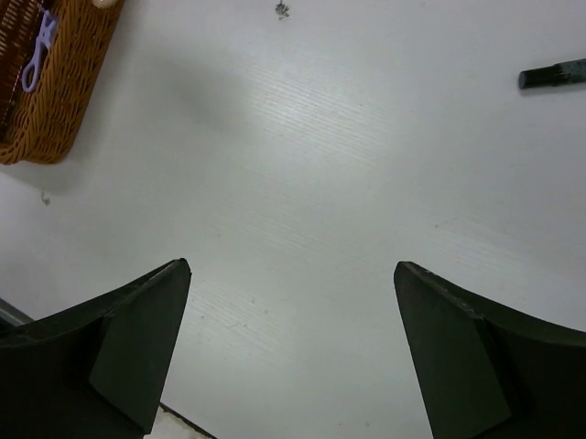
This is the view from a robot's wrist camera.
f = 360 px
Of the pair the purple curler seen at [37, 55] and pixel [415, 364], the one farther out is the purple curler seen at [37, 55].
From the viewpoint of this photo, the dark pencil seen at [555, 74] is 11.6 inches away.
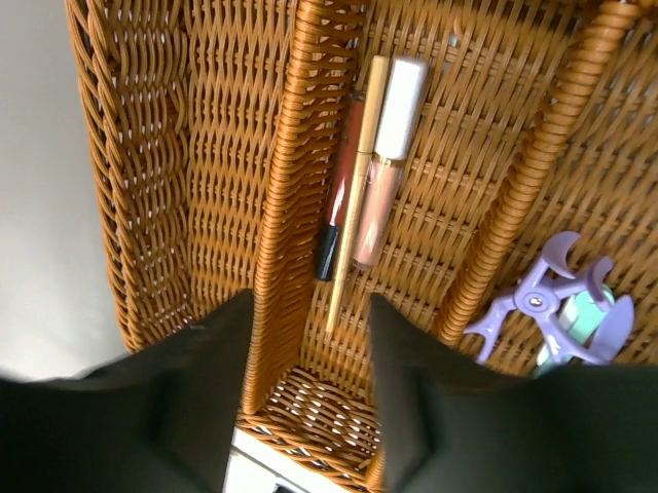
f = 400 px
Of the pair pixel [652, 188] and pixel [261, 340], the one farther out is pixel [261, 340].
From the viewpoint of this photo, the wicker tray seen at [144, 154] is 8.4 inches away.
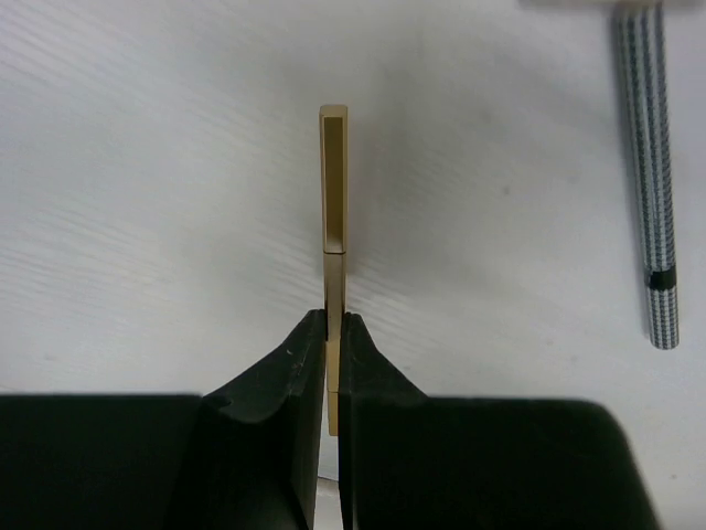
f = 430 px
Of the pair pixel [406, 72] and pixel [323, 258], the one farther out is pixel [323, 258].
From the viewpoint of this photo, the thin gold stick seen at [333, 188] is 4.9 inches away.
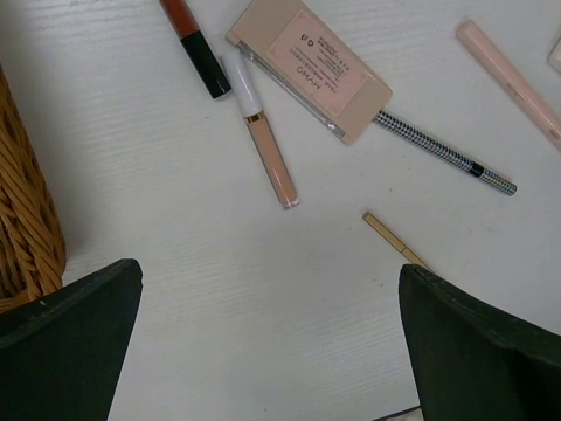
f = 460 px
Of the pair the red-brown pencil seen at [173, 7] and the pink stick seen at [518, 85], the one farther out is the pink stick.
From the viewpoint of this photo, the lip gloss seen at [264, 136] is 11.2 inches away.
